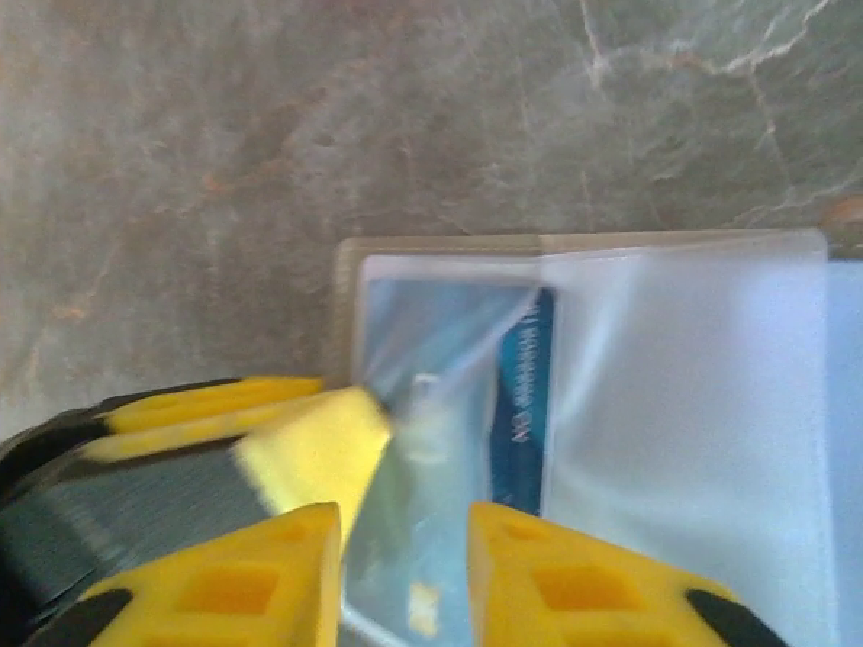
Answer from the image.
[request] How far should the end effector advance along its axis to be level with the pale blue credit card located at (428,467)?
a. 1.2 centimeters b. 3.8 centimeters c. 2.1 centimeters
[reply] b
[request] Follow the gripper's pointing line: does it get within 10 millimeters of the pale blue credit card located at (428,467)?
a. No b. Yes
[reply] a
